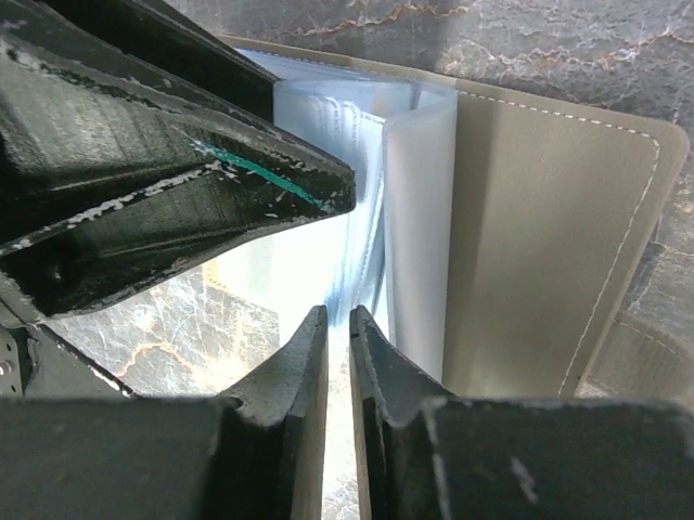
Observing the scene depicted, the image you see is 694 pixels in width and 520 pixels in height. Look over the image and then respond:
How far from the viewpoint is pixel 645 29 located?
0.115 metres

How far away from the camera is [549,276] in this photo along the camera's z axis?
0.473 ft

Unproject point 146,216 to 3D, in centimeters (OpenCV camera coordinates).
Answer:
(-4.8, -1.1, 11.2)

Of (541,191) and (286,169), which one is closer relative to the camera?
(286,169)

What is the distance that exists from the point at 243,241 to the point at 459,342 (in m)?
0.088

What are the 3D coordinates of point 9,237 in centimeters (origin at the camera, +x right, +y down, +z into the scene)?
(-6.9, -0.5, 9.5)

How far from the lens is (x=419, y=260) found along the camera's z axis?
14.1 cm

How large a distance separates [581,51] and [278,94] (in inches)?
3.19

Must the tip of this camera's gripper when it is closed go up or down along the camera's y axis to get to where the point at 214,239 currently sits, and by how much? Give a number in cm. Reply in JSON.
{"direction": "up", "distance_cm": 2.2}

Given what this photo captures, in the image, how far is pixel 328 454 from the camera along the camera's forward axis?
0.710 ft

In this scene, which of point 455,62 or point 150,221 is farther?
point 455,62

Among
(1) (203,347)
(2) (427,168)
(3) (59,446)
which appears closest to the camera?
(3) (59,446)

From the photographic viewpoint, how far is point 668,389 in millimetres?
137

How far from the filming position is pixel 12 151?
0.094 m

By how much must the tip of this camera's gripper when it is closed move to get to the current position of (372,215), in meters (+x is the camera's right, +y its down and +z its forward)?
(0.010, -0.029, -0.023)

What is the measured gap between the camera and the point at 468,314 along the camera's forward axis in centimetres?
16.2

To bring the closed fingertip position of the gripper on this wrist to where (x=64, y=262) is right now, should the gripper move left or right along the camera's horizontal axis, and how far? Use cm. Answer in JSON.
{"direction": "left", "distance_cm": 6.7}

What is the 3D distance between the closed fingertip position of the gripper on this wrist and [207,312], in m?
0.102

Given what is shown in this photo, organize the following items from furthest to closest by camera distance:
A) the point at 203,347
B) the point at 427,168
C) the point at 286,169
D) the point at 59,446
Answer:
the point at 203,347 → the point at 427,168 → the point at 286,169 → the point at 59,446

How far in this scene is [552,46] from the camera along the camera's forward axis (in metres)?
0.126

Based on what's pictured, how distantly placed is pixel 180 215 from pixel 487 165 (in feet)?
0.296

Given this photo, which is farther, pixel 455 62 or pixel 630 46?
pixel 455 62

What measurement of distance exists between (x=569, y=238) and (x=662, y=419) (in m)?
0.115

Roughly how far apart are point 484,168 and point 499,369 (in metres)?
0.070

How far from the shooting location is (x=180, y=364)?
252 mm

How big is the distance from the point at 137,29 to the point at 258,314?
13.0cm

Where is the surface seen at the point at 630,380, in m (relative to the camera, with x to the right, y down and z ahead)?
(0.086, 0.037, 0.142)
